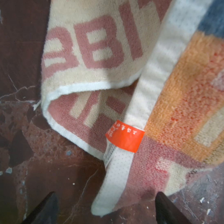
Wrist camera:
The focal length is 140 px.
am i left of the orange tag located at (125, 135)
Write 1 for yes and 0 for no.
1
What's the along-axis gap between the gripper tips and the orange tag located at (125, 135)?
11 millimetres.
